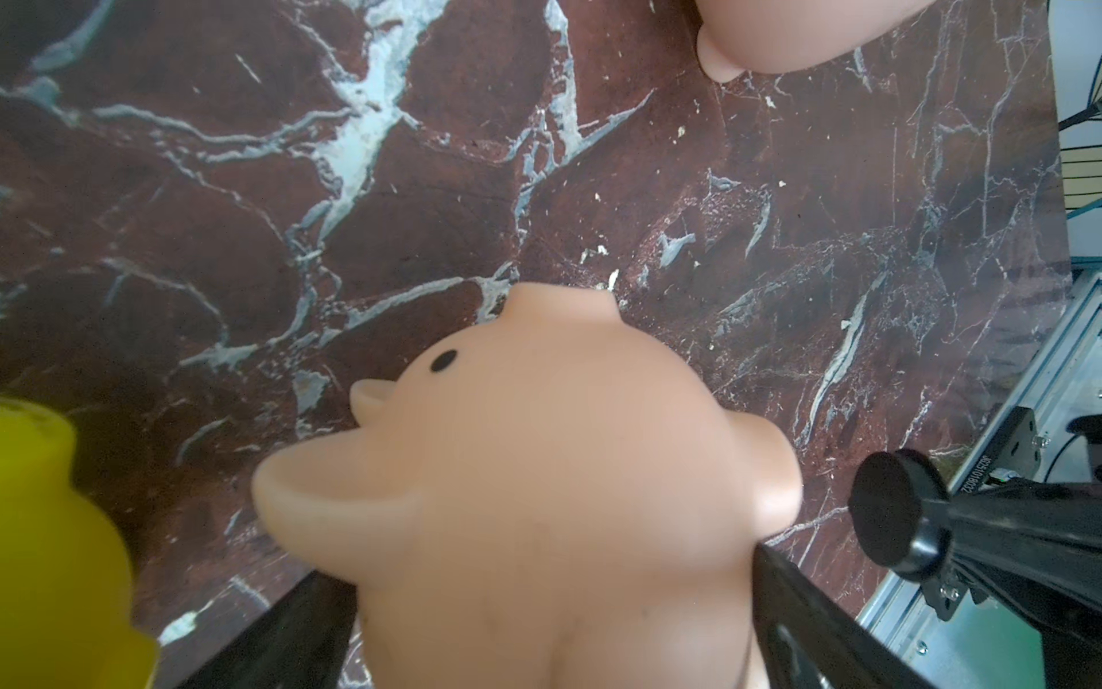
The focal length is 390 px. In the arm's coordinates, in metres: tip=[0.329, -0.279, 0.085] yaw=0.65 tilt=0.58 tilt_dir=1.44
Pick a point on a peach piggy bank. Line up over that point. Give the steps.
Peach piggy bank: at (545, 500)
Spot straight below the gripper: (549, 561)
Offset right in the picture ≈ -0.011 m
Offset up in the picture ≈ 0.027 m
Picture right, in the arm's axes = (cos(yaw), sin(yaw)) = (cos(0.65), sin(0.65)) = (0.796, 0.605)
Picture up, in the arm's axes = (-sin(yaw), cos(yaw)) = (-0.605, 0.796)
Move = offset right × picture right + offset up × picture up = -0.011 × (0.796, 0.605) + 0.027 × (-0.605, 0.796) = (-0.025, 0.015) m
Goal = tip + move = (0.329, -0.279) + (-0.025, 0.015) = (0.304, -0.264) m
Length of the move = √((-0.025)² + 0.015²) = 0.029 m
Lined up before moving (within 0.02 m)? 0.029 ≥ 0.02, so no
